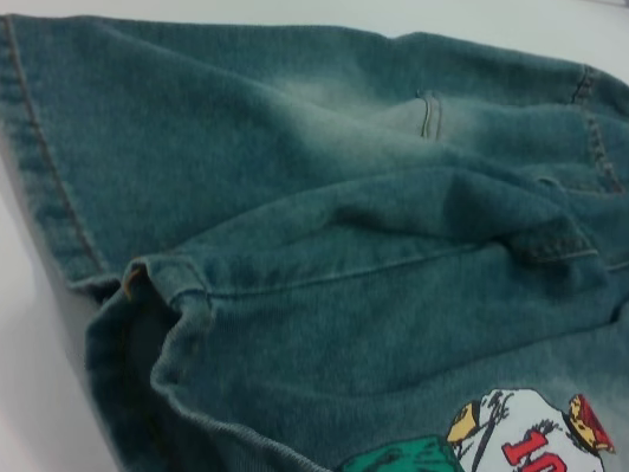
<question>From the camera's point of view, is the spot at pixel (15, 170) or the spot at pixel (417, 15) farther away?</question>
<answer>the spot at pixel (417, 15)</answer>
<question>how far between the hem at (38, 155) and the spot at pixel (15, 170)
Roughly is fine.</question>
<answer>11 mm</answer>
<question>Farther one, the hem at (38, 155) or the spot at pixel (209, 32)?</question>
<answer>the spot at pixel (209, 32)</answer>
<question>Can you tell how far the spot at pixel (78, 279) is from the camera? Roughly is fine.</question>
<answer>239 mm</answer>
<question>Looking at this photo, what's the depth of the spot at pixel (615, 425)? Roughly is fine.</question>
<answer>300 mm</answer>
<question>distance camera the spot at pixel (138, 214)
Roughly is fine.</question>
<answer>272 mm</answer>
